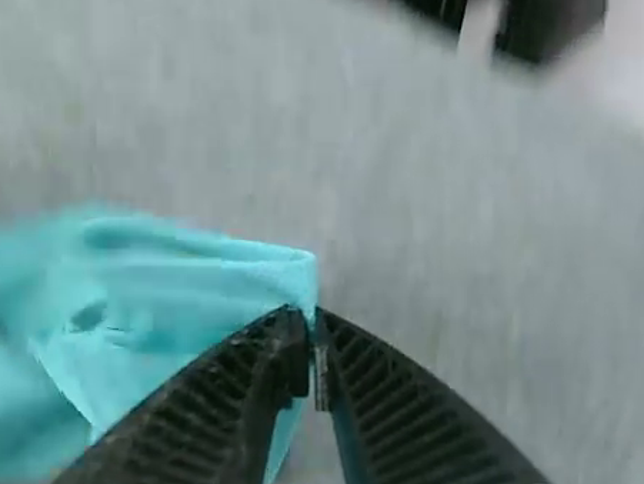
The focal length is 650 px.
(1) The spot at pixel (219, 102) to the spot at pixel (79, 119), how far? [cm]
Solution: around 7.8 centimeters
(2) What's nearer the camera in this picture, the spot at pixel (219, 102) or the spot at pixel (197, 480)?
Solution: the spot at pixel (197, 480)
(3) The spot at pixel (489, 229) closer than 59 centimeters to the lens? (Y/N)
Solution: Y
(4) i need the depth for the spot at pixel (329, 119)
[cm]
Solution: around 40.3 centimeters
(5) Tell me the distance from the viewpoint to the spot at pixel (523, 397). [cm]
Solution: around 38.4 centimeters
(6) Depth to the spot at pixel (79, 119), please. [cm]
Solution: around 36.5 centimeters
